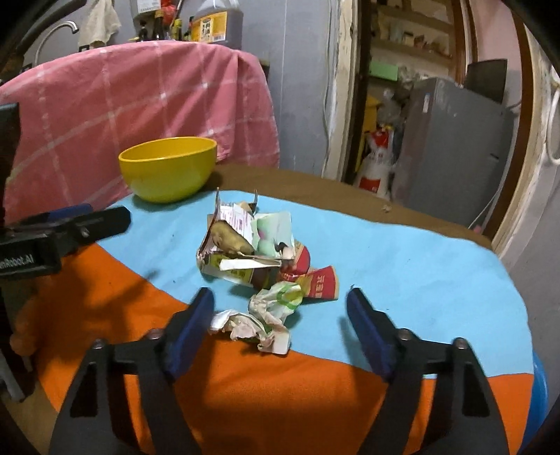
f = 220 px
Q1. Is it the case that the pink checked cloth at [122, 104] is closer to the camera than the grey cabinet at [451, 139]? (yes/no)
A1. yes

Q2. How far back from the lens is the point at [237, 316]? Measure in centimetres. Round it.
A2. 11

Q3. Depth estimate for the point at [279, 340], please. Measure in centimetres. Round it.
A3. 11

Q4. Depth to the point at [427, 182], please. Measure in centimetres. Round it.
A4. 82

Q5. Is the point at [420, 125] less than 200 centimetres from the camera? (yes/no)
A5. yes

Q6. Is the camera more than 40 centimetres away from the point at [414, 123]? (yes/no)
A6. yes

